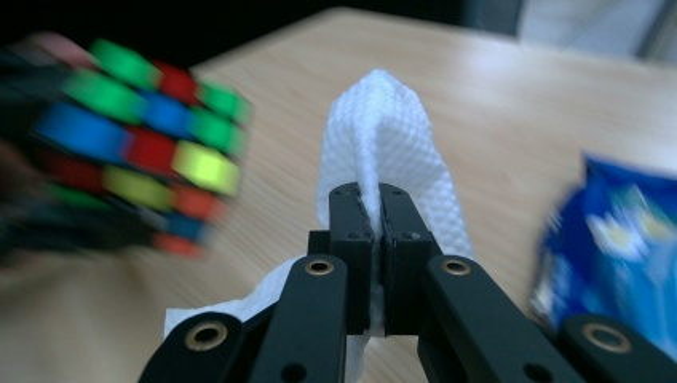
Q: Which lies at a shorter distance from the camera: the spot at pixel 390,29 or the spot at pixel 585,133?
A: Pretty sure it's the spot at pixel 585,133.
Q: depth check: the spot at pixel 192,168 beyond the pack at 613,246? True or false?
A: False
Q: Please report the distance between the lens and the wipe at 384,150. I need it in centimetres.
A: Roughly 11.8 cm.
Q: Of the two, the spot at pixel 291,219 and the spot at pixel 404,343, which one is farther back?
A: That's the spot at pixel 291,219.
